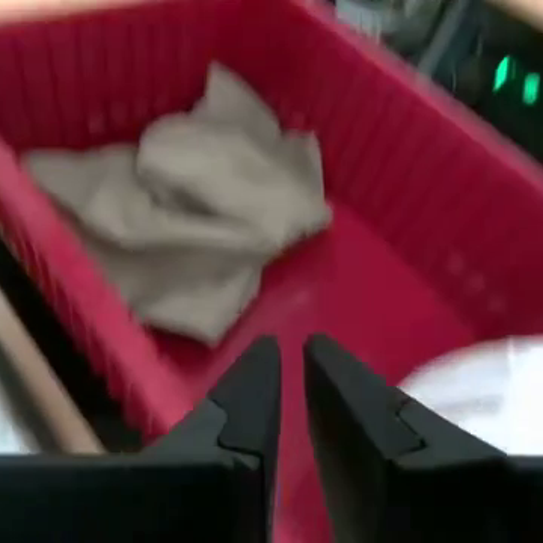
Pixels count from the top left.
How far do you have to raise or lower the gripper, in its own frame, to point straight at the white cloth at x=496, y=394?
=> 0.145 m down.
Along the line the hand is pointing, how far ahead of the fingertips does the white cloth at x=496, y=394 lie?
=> ~0.197 m.
